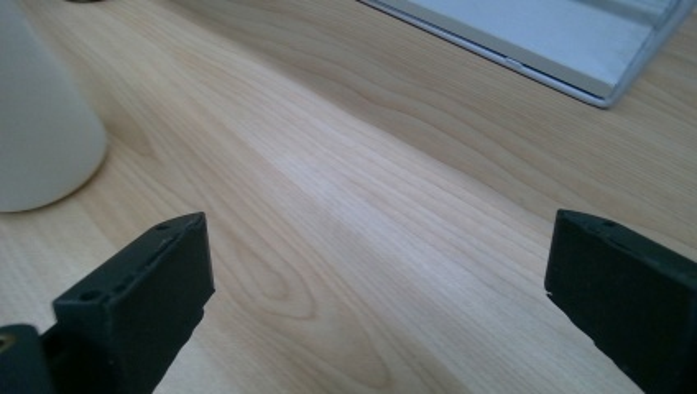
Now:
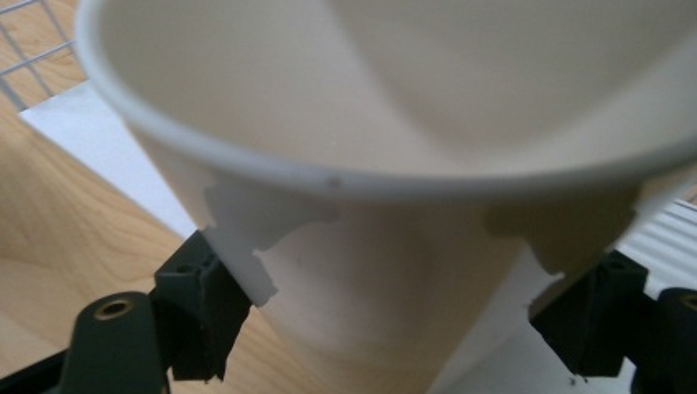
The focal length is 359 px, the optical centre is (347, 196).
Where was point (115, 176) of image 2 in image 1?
out of view
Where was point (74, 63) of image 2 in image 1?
out of view
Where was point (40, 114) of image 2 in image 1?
out of view
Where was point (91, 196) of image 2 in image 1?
out of view
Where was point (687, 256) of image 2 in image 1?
out of view
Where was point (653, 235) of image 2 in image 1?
out of view
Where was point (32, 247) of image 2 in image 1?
out of view
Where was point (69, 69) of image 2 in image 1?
out of view
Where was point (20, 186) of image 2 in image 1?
out of view
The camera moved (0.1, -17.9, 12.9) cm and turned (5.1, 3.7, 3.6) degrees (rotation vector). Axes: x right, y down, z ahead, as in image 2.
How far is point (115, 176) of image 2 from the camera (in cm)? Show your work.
In image 1: out of view, so can't triangulate
Estimated depth ~ 17.5 cm
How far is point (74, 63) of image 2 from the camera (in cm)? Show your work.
In image 1: out of view, so can't triangulate
Estimated depth ~ 26.2 cm
